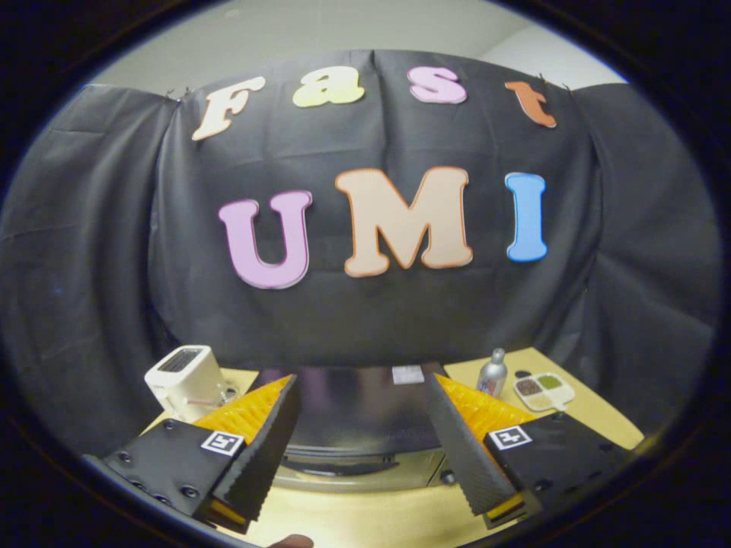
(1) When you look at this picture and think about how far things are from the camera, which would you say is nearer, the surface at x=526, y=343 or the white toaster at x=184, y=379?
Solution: The white toaster at x=184, y=379.
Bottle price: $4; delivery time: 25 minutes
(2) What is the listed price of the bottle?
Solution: The bottle is listed at $4.
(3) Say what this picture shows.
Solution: A fisheye view past two gripper fingers shows a tabletop scene with a few kitchen items in front of a dark curtain decorated with letters.
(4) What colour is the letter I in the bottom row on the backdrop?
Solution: Blue
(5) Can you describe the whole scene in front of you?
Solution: Large colourful letters spelling 'Fast UMI' hang on a black cloth backdrop. Below them is a dark, glossy surface with a white toaster-like appliance on the left and a silver bottle and a divided dish on the right. My two gripper fingers, with black and orange parts and square markers, reach in from the bottom.
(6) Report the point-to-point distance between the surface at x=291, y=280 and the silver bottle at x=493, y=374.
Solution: Roughly 0.560 m.
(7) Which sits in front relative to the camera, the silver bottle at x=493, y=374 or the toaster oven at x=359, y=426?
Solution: The toaster oven.
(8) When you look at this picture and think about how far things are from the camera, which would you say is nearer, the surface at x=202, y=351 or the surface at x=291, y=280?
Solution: The surface at x=202, y=351.
